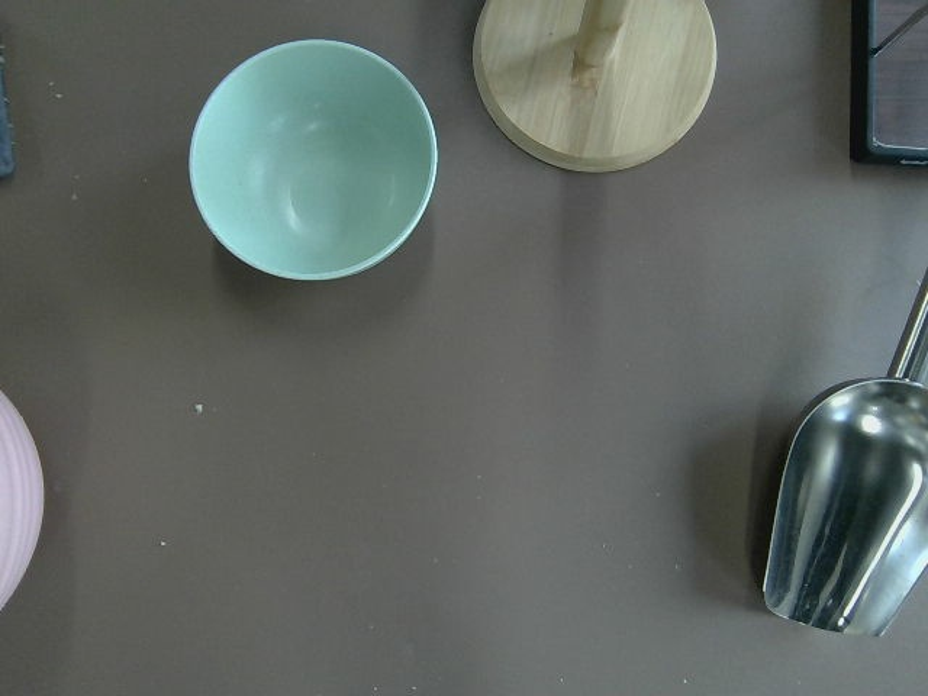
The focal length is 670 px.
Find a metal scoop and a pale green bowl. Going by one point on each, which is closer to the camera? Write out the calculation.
Metal scoop: pixel (848, 544), depth ≈ 36.4 cm
Pale green bowl: pixel (313, 148), depth ≈ 40.8 cm
Comparison: 36.4 < 40.8
Answer: metal scoop
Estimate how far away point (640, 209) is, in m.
0.416
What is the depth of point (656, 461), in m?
0.399
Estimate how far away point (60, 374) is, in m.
0.411
